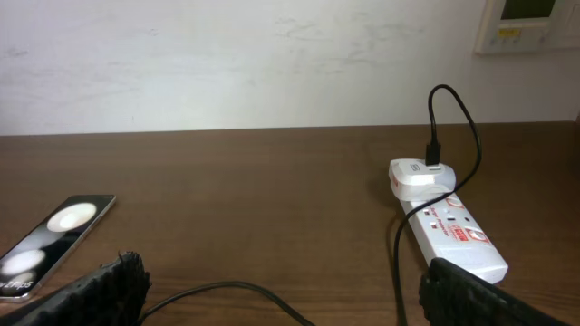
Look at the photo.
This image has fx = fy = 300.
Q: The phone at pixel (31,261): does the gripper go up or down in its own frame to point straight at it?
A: down
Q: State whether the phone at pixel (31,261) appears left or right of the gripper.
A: left
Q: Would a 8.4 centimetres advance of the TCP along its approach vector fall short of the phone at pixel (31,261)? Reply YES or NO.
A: YES
